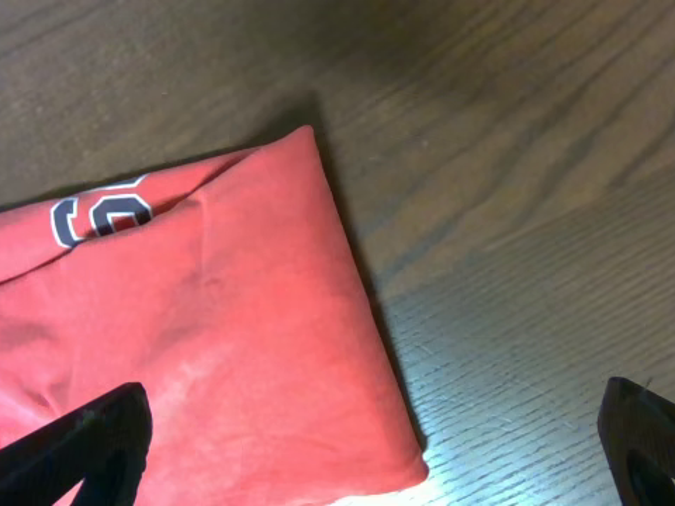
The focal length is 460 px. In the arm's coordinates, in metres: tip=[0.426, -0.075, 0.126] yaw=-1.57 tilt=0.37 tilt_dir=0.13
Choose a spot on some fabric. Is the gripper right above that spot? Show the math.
Fabric: pixel (204, 304)
Where the gripper would land: (385, 303)
Error right in the picture ≈ -0.078 m
Error up in the picture ≈ 0.005 m
Picture right, in the arm's axes = (cos(yaw), sin(yaw)) = (cos(-1.57), sin(-1.57)) = (0.001, -1.000)
Picture up, in the arm's axes = (-sin(yaw), cos(yaw)) = (1.000, 0.001)
Move = error right · picture right + error up · picture up = -0.078 · (0.001, -1.000) + 0.005 · (1.000, 0.001) = (0.005, 0.078) m
Goal = tip + move = (0.426, -0.075) + (0.005, 0.078) = (0.431, 0.003) m
Distance to move = √(0.005² + 0.078²) = 0.078 m
Lined up (within 0.02 m)? 0.078 ≥ 0.02, so no
